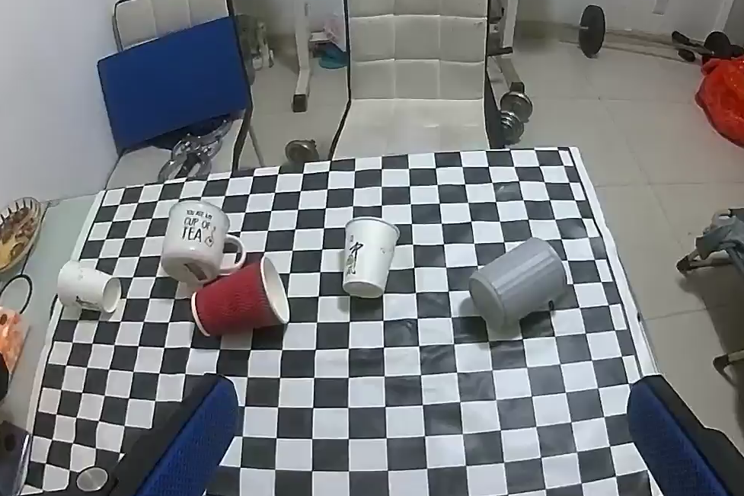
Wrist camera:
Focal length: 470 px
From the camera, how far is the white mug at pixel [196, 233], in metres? 0.582 metres
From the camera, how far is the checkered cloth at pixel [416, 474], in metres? 0.491 metres
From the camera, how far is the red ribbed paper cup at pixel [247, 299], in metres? 0.536 metres
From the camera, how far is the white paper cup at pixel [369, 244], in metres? 0.604 metres
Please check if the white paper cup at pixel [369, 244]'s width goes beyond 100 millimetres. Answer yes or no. no
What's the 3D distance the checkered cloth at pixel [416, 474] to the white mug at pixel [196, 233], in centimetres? 41.9 centimetres
